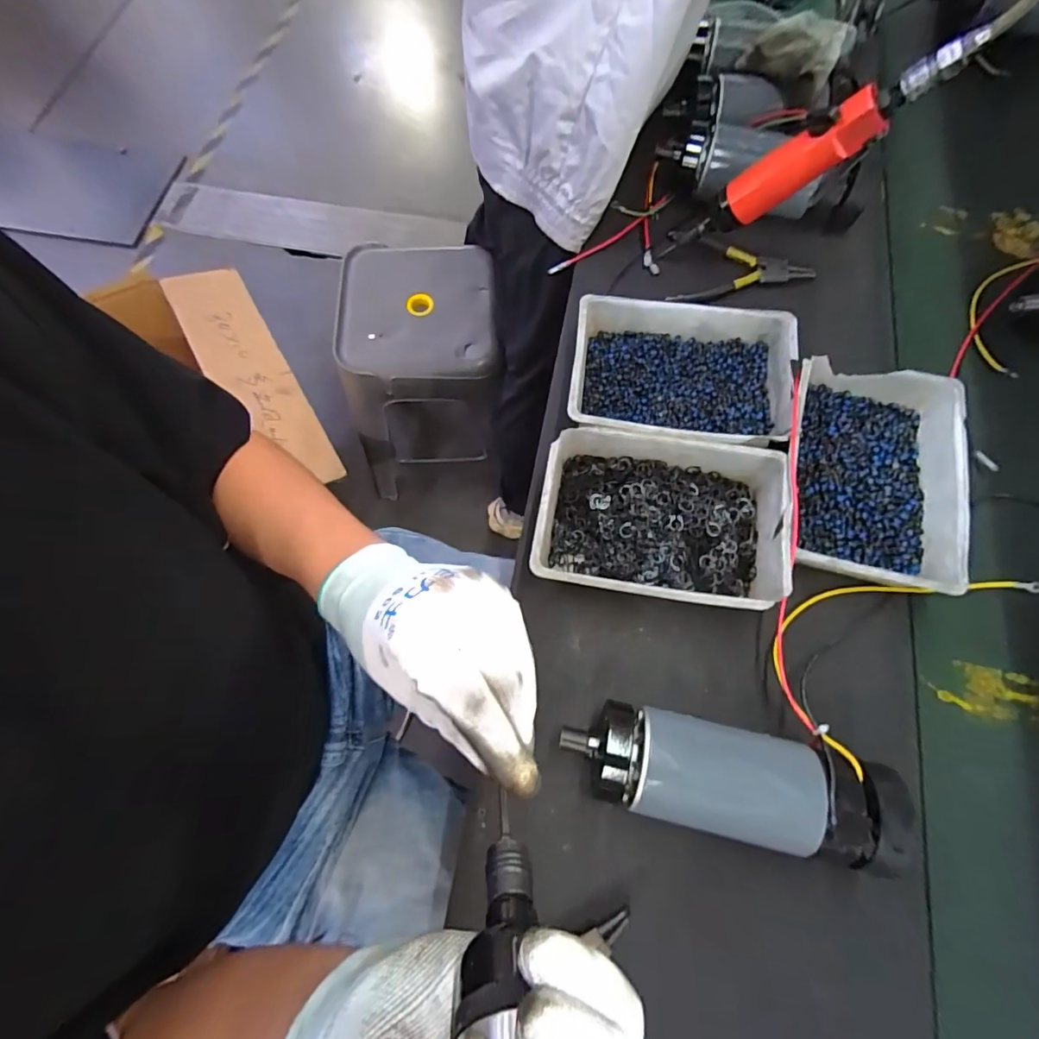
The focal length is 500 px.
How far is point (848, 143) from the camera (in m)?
0.450
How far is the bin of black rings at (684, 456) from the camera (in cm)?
43.6
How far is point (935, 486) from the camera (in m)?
0.432
